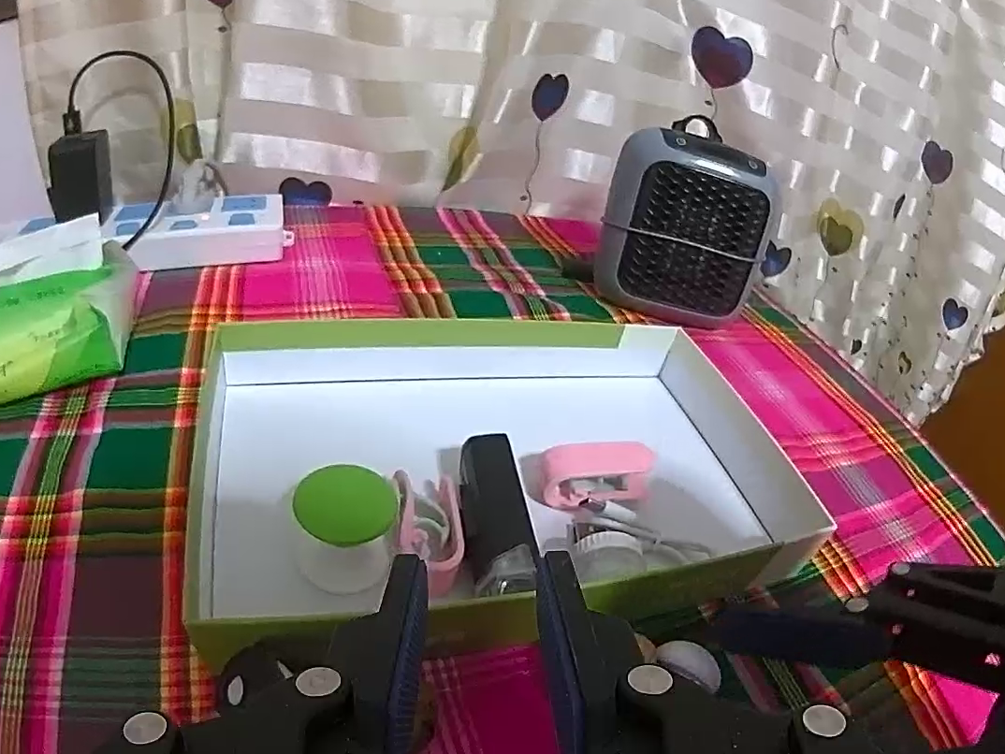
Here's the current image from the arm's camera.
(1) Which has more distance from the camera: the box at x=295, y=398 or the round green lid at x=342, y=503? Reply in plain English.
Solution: Of the round green lid at x=342, y=503 and the box at x=295, y=398, the camera is farther from the box.
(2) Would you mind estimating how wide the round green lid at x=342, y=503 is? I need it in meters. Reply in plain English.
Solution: Measured across, the round green lid at x=342, y=503 comes to 0.034 meters.
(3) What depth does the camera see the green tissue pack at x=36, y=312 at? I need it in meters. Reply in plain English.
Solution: Along the camera's viewing axis, the green tissue pack at x=36, y=312 is 0.220 meters out.
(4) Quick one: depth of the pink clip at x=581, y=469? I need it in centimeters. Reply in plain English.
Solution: The camera is separated from the pink clip at x=581, y=469 by 22.6 centimeters.
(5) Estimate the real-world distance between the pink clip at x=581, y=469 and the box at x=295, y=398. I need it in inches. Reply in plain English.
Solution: The straight-line distance between the pink clip at x=581, y=469 and the box at x=295, y=398 is 5.2 inches.
